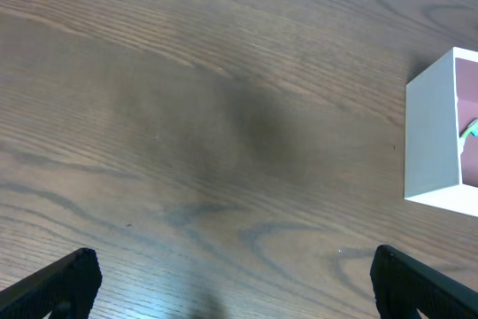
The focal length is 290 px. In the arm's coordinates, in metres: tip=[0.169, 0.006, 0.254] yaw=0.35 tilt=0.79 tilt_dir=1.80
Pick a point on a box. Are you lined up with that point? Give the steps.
Box: pixel (453, 103)
Where the gripper would land if lowered straight down: (202, 257)
Offset right in the picture ≈ 0.294 m
Offset up in the picture ≈ 0.177 m
Picture right, in the arm's axes = (cos(yaw), sin(yaw)) = (cos(0.35), sin(0.35)) = (0.939, 0.343)
Picture up, in the arm's axes = (-sin(yaw), cos(yaw)) = (-0.343, 0.939)
Move = offset right · picture right + offset up · picture up = 0.294 · (0.939, 0.343) + 0.177 · (-0.343, 0.939) = (0.215, 0.267) m
Target = tip + move = (0.169, 0.006) + (0.215, 0.267) = (0.384, 0.273) m
Length of the move = √(0.215² + 0.267²) = 0.343 m
Lined up (within 0.02 m)? 0.343 ≥ 0.02, so no
